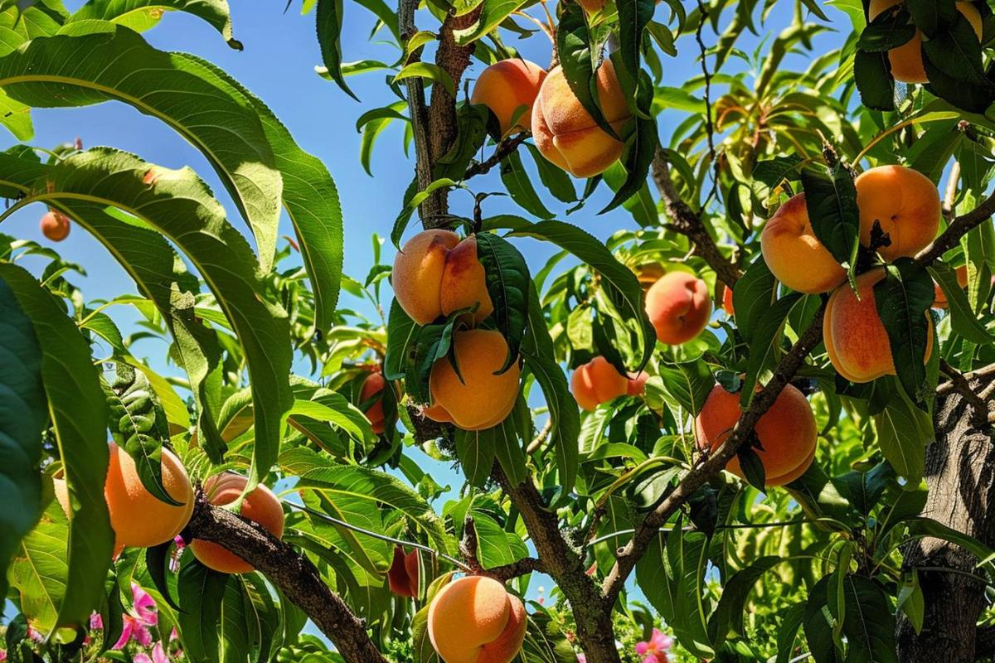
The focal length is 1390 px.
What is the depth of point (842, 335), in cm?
85.2
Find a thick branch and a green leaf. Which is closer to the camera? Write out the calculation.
Thick branch: at (712, 459), depth ≈ 92.7 cm
Green leaf: at (506, 289), depth ≈ 81.9 cm
Comparison: 81.9 < 92.7
Closer to the camera: green leaf
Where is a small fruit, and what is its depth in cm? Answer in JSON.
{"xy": [250, 510], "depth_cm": 98.5}
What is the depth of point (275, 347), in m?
0.737
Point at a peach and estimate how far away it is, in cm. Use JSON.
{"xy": [770, 430], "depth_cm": 95.5}
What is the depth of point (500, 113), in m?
0.957
